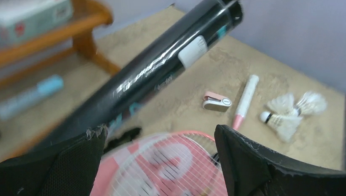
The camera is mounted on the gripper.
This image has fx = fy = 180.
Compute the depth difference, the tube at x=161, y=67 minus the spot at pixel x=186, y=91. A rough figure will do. -215 mm
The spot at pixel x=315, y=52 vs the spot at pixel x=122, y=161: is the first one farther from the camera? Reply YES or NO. YES
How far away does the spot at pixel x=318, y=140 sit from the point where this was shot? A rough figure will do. 434 mm
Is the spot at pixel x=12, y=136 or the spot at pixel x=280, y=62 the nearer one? the spot at pixel x=12, y=136
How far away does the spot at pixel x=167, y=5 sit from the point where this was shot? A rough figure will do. 755 mm
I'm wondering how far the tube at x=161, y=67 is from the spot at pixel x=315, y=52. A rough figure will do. 598 mm
